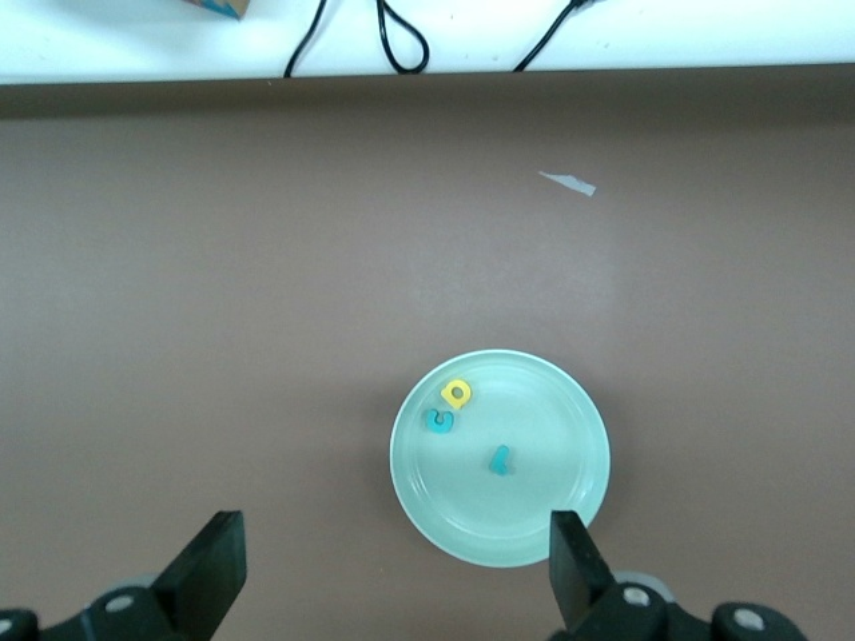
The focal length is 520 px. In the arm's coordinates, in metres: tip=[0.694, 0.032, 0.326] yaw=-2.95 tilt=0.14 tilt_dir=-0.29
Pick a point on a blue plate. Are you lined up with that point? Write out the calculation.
Blue plate: pixel (500, 441)
Where the gripper would land: (464, 384)
Error right in the image ≈ 0.032 m
Error up in the image ≈ -0.055 m
Image right, in the arm's axes = (cos(yaw), sin(yaw)) = (cos(-2.95), sin(-2.95)) = (-0.982, -0.190)
Image up, in the arm's axes = (-sin(yaw), cos(yaw)) = (0.190, -0.982)
Move = error right · image right + error up · image up = 0.032 · (-0.982, -0.190) + (-0.055) · (0.190, -0.982) = (-0.042, 0.048) m
Goal = tip + move = (0.694, 0.032) + (-0.042, 0.048) = (0.652, 0.080) m
Length of the move = √((-0.042)² + 0.048²) = 0.064 m
Lined up (within 0.02 m)? 0.064 ≥ 0.02, so no
